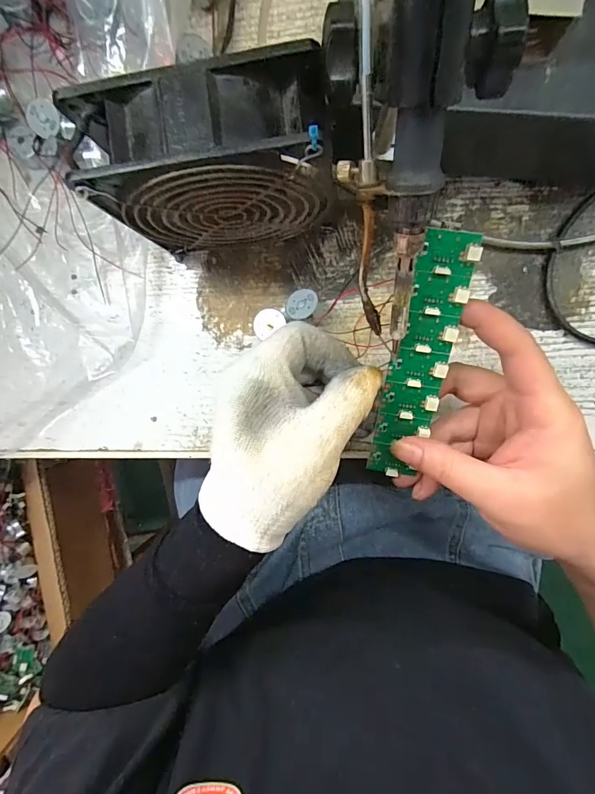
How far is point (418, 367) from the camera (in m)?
0.213
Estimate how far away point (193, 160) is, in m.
0.202
